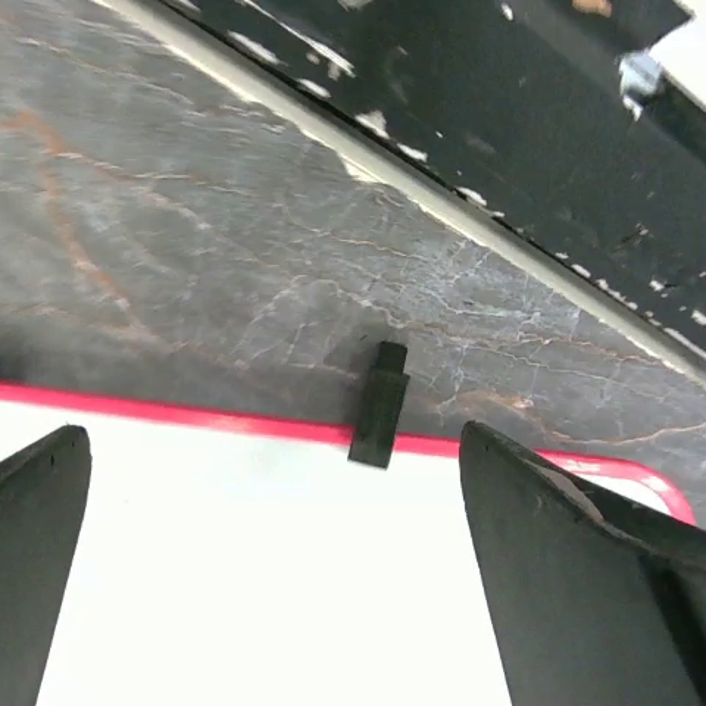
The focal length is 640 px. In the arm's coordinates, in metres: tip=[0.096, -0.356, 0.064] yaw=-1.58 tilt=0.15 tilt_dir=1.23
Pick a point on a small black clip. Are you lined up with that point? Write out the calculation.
Small black clip: at (386, 389)
Where the gripper would land: (301, 264)
Offset right in the picture ≈ 0.028 m
Offset up in the picture ≈ -0.030 m
Picture right, in the arm's axes = (cos(yaw), sin(yaw)) = (cos(-1.58), sin(-1.58)) = (-0.009, -1.000)
Picture up, in the arm's axes = (-sin(yaw), cos(yaw)) = (1.000, -0.009)
Move = offset right · picture right + offset up · picture up = 0.028 · (-0.009, -1.000) + (-0.030) · (1.000, -0.009) = (-0.030, -0.028) m
New position = tip + move = (0.096, -0.356) + (-0.030, -0.028) = (0.066, -0.384) m
Distance to move = √((-0.030)² + (-0.028)²) = 0.041 m
Lined up (within 0.02 m)? 0.041 ≥ 0.02, so no
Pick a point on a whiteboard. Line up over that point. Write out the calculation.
Whiteboard: at (277, 584)
Where the gripper would land: (301, 264)
Offset right in the picture ≈ -0.002 m
Offset up in the picture ≈ -0.115 m
Picture right, in the arm's axes = (cos(yaw), sin(yaw)) = (cos(-1.58), sin(-1.58)) = (-0.009, -1.000)
Picture up, in the arm's axes = (-sin(yaw), cos(yaw)) = (1.000, -0.009)
Move = offset right · picture right + offset up · picture up = -0.002 · (-0.009, -1.000) + (-0.115) · (1.000, -0.009) = (-0.115, 0.003) m
New position = tip + move = (0.096, -0.356) + (-0.115, 0.003) = (-0.019, -0.353) m
Distance to move = √((-0.115)² + 0.003²) = 0.115 m
Lined up to begin with (within 0.02 m)? 0.115 ≥ 0.02, so no
